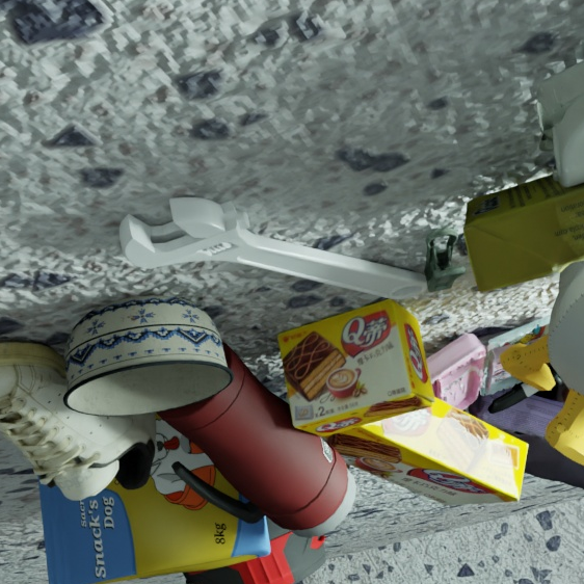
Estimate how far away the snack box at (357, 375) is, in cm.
77.9
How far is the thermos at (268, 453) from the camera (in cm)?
80.0
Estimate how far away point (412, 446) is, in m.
0.888
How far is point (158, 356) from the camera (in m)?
0.635
